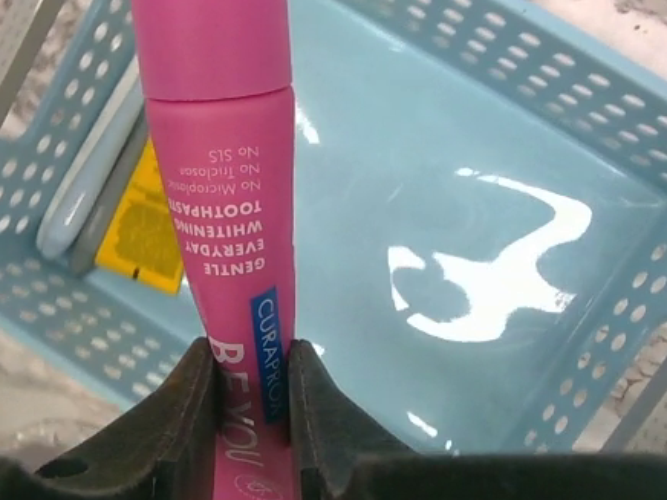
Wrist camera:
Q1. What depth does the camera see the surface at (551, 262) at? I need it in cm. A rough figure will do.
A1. About 31 cm.

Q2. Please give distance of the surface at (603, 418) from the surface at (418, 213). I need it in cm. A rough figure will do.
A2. About 14 cm, straight-line.

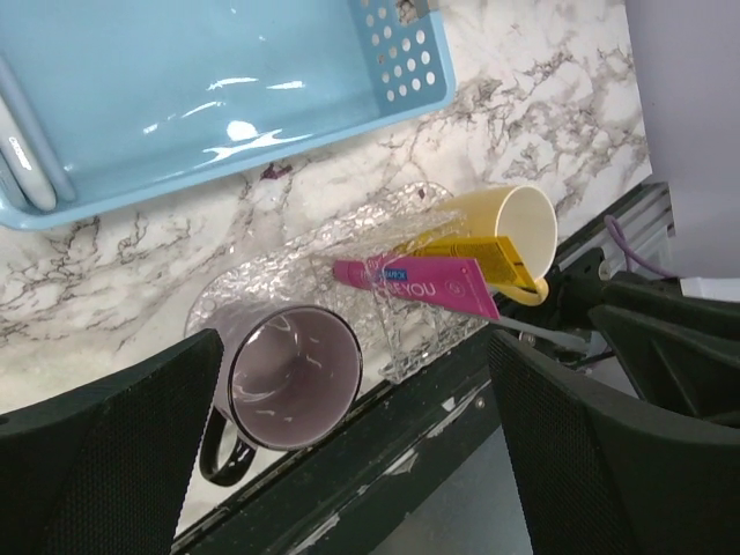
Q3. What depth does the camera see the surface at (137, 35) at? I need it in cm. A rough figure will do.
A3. About 29 cm.

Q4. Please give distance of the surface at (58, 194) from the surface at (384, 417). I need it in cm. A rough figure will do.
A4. About 31 cm, straight-line.

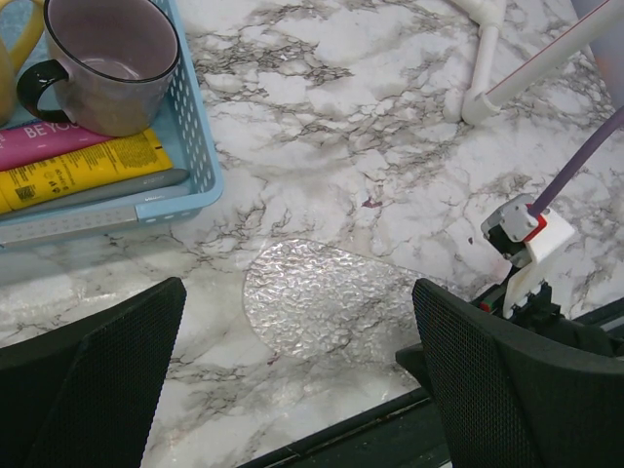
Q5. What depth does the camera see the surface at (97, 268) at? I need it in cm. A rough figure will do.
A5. About 32 cm.

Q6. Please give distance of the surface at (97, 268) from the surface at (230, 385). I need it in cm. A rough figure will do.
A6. About 15 cm, straight-line.

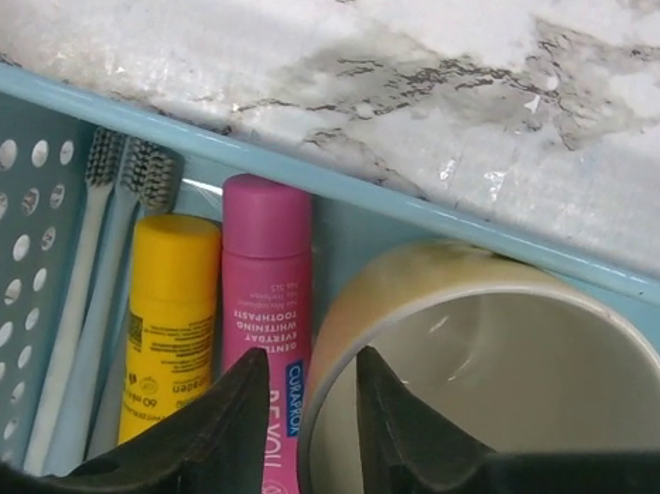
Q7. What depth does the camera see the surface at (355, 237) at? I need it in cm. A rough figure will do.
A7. About 21 cm.

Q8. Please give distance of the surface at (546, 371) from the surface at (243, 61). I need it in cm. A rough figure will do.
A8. About 14 cm, straight-line.

